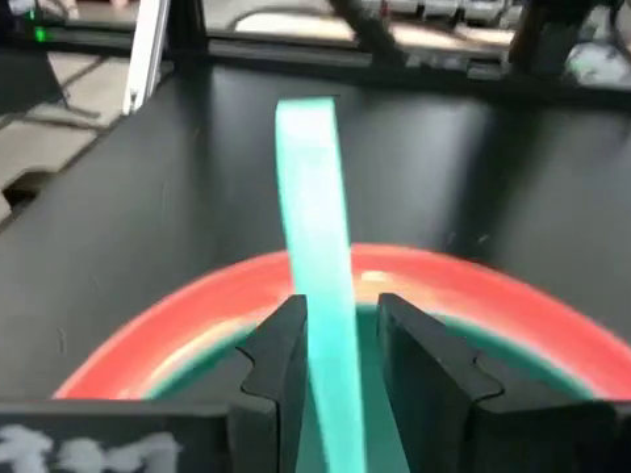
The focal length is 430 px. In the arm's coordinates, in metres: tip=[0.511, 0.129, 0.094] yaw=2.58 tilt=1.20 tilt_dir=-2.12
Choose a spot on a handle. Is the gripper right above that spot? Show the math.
Handle: at (331, 382)
Where the gripper would land: (341, 310)
Error right in the picture ≈ -0.003 m
Error up in the picture ≈ -0.016 m
Picture right, in the arm's axes = (cos(yaw), sin(yaw)) = (cos(2.58), sin(2.58)) = (-0.846, 0.533)
Picture up, in the arm's axes = (-sin(yaw), cos(yaw)) = (-0.533, -0.846)
Move = error right · picture right + error up · picture up = -0.003 · (-0.846, 0.533) + (-0.016) · (-0.533, -0.846) = (0.011, 0.012) m
Target = tip + move = (0.511, 0.129) + (0.011, 0.012) = (0.522, 0.141) m
Length of the move = √(0.011² + 0.012²) = 0.016 m
Lined up (within 0.02 m)? 0.016 < 0.02, so yes
